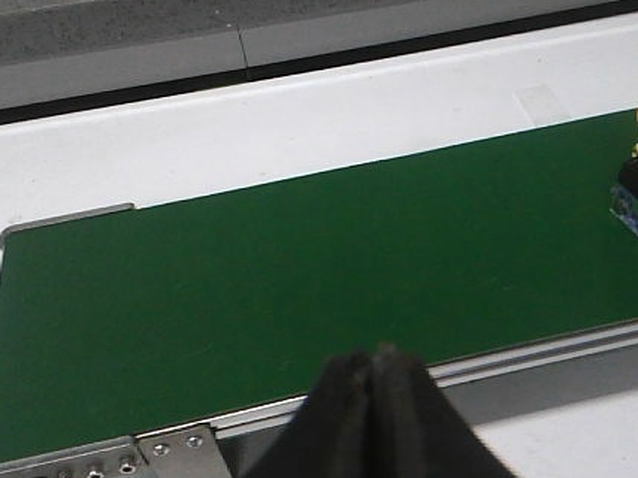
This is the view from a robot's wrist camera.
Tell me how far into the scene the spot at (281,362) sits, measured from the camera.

Roughly 36.1 cm.

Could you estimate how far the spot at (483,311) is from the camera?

It's 36.4 cm away.

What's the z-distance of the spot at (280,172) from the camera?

Approximately 55.3 cm.

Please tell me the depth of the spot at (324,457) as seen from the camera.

It's 8.4 cm away.

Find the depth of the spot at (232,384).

Roughly 35.6 cm.

